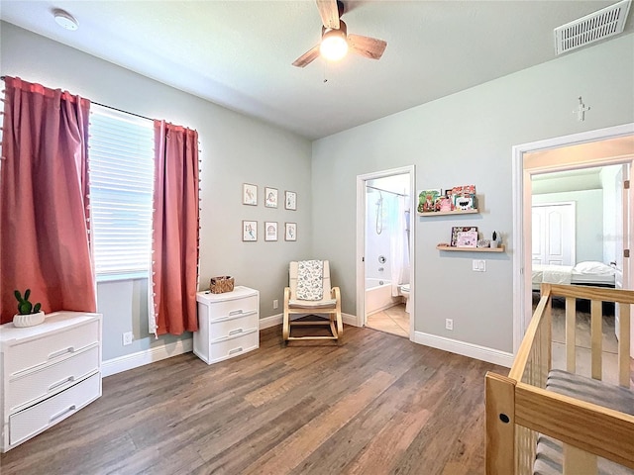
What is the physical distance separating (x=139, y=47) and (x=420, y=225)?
3113mm

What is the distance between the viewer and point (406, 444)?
1575 millimetres

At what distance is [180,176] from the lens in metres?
2.66

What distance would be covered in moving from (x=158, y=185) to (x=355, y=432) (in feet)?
8.61

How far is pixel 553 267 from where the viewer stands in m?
4.99

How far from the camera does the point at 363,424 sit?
69.1 inches

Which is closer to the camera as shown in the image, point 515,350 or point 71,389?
point 71,389

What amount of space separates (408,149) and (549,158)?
1774mm

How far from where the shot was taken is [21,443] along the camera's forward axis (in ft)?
5.12

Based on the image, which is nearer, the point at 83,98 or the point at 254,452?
the point at 254,452

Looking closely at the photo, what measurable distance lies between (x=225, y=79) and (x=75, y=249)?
196 cm

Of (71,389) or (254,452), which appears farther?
(71,389)

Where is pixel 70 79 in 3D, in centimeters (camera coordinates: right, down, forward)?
(-199, -128, 213)

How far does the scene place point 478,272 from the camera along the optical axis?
2662mm

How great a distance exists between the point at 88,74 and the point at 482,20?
3094 millimetres

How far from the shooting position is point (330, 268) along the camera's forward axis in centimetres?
396

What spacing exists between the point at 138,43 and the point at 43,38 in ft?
2.28

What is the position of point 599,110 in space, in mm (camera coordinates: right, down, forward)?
(2242, -1009, 2090)

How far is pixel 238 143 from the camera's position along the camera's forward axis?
327 cm

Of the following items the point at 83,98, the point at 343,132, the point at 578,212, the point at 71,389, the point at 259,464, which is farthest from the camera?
the point at 578,212

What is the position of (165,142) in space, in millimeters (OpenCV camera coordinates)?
(-1473, -923, 2570)

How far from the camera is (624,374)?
57.5 inches

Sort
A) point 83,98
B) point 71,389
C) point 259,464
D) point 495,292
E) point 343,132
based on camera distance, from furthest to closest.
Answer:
point 343,132 → point 495,292 → point 83,98 → point 71,389 → point 259,464
